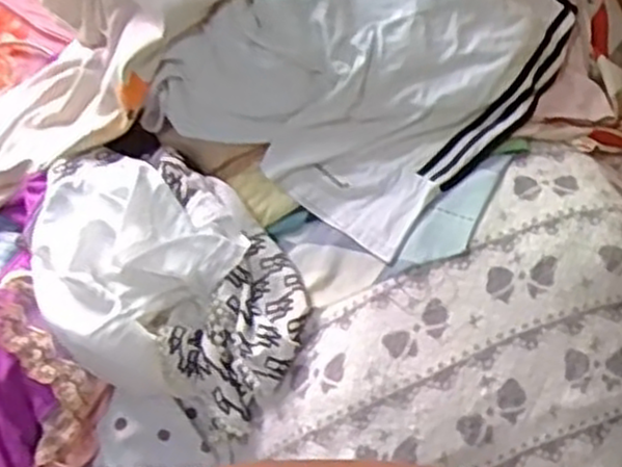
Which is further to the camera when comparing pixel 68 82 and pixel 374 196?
pixel 68 82

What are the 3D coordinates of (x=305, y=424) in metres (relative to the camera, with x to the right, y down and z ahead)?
(0.000, 0.180, 0.753)

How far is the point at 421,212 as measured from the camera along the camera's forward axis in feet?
2.47

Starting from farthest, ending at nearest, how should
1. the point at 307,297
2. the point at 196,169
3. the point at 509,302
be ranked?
the point at 196,169 → the point at 307,297 → the point at 509,302

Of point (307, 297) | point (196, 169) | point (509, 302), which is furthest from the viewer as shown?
point (196, 169)

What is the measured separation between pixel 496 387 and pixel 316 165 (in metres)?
0.29

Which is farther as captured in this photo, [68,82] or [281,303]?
[68,82]

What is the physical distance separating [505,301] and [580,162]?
0.595 ft

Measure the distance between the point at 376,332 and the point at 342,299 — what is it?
54 millimetres

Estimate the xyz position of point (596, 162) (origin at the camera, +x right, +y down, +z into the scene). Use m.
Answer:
(0.301, -0.075, 0.770)

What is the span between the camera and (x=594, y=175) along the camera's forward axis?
2.452ft

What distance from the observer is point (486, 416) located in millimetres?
678

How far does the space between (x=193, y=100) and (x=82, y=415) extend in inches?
13.17

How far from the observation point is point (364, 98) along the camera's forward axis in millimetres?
786

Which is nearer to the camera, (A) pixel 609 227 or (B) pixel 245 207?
(A) pixel 609 227

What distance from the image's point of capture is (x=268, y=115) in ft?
2.71

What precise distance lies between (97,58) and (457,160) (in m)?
0.41

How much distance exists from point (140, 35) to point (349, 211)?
278mm

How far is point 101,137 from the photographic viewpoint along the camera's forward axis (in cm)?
87.2

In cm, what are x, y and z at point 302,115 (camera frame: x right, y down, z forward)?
(-0.4, -12.0, 80.6)

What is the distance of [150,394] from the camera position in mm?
817

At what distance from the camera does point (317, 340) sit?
0.77 metres

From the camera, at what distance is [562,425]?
66.1cm
